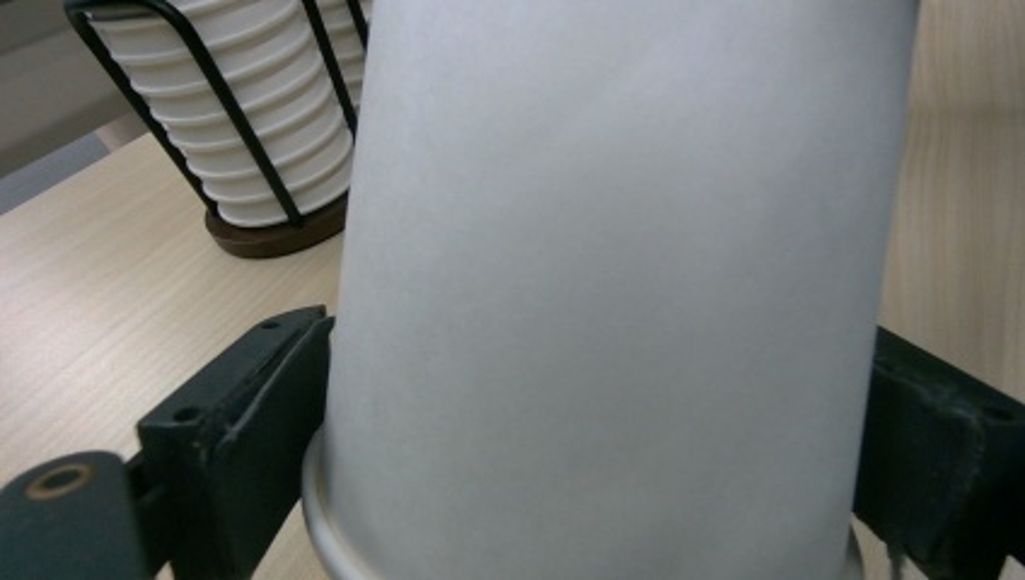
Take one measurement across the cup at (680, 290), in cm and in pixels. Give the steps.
Actual span ≈ 6.4 cm
Edges: (342, 290), (878, 290)
Span in pixels = 878 - 342 = 536 px
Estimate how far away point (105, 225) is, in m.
0.314
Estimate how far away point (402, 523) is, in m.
0.061
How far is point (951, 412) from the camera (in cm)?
6.2
